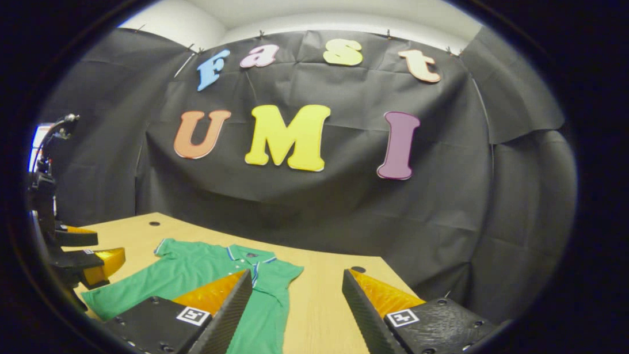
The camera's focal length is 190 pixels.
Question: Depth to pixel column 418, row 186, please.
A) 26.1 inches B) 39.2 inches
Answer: A

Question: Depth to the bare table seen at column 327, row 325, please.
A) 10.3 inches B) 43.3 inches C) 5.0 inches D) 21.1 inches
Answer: A

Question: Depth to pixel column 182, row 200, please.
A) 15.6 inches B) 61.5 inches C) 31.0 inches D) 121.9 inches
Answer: C

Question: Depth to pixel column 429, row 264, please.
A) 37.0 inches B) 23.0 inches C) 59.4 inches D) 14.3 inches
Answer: B

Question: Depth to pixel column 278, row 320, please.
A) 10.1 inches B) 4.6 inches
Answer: A

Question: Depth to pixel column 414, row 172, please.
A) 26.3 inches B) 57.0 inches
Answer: A

